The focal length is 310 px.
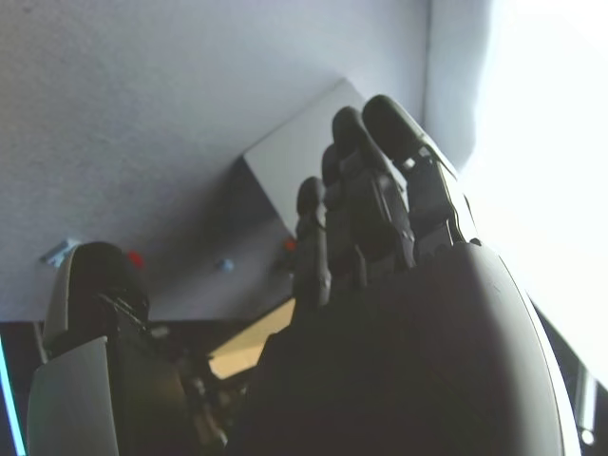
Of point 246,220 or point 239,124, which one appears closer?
point 239,124

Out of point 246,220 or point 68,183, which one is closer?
point 68,183

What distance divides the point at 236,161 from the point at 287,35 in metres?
0.140

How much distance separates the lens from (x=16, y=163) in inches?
8.93

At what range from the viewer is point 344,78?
34.1 cm

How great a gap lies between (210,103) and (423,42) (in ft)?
0.838

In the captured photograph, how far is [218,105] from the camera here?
0.932ft

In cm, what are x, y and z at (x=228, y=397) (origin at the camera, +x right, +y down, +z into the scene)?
(-68.8, 110.4, 222.3)

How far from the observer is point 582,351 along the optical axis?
0.540 m

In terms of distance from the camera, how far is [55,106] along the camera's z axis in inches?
8.31

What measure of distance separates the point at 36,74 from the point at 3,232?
0.158 metres

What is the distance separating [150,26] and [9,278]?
295 millimetres

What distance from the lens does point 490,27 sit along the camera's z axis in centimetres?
28.1

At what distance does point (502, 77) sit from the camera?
32.2 cm

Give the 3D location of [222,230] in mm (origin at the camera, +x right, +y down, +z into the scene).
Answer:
(-150, -18, 458)

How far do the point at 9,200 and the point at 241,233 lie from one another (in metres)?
0.277

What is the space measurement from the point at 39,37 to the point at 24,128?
0.068 metres

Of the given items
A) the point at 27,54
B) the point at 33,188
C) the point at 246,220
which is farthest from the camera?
the point at 246,220

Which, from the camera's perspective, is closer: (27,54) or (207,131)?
(27,54)

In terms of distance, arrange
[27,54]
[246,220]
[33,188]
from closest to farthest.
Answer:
[27,54]
[33,188]
[246,220]

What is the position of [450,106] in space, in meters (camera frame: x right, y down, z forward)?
(0.167, -0.181, 0.416)

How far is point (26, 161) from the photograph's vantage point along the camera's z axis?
22.9cm

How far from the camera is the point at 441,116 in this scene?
45.3cm
